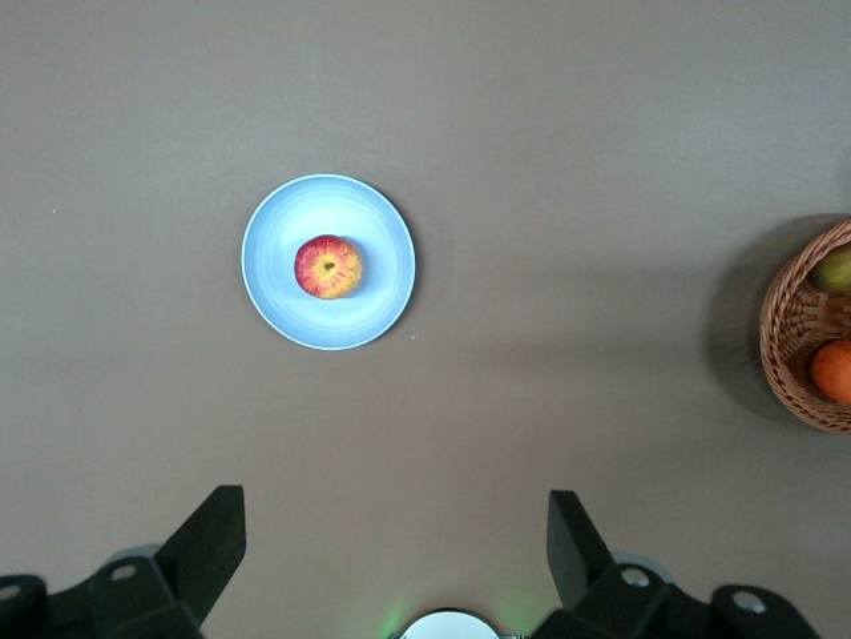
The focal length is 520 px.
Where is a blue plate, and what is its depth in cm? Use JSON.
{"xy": [314, 205], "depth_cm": 58.7}
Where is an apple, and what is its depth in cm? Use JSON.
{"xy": [329, 265], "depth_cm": 54.0}
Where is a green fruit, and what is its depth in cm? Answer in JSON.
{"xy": [831, 273], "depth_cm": 53.0}
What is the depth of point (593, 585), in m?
0.109
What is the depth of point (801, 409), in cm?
56.0
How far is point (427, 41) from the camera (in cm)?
54.9
